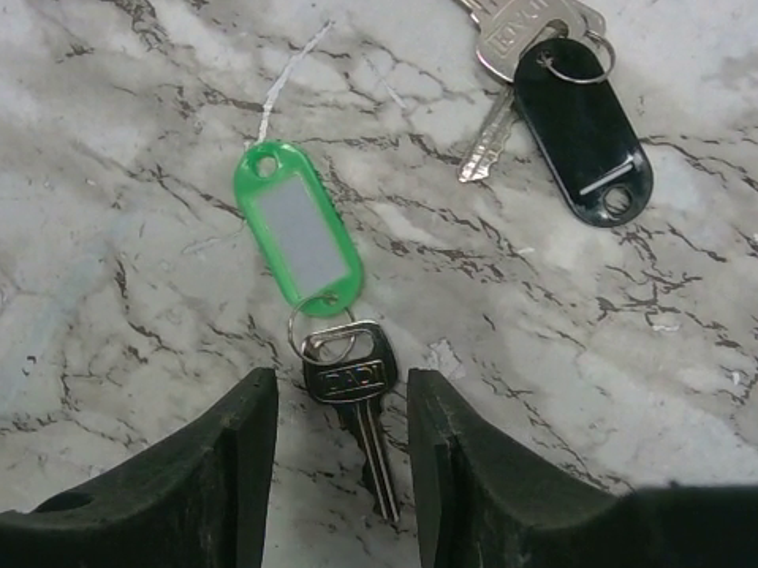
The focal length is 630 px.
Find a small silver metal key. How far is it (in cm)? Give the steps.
Location: (348, 372)
Endpoints: (341, 325), (376, 504)
Span in the image = √((376 - 341)² + (504 - 325)²) = 182 px
Actual span ≈ 4.8 cm
Depth = focal length × actual span / span in the image = 630 × 4.8 / 182 = 16.6 cm
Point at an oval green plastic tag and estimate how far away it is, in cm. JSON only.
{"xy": [296, 246], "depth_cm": 16.4}
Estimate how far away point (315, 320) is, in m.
0.165
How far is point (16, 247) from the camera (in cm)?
17.3
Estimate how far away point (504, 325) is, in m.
0.160
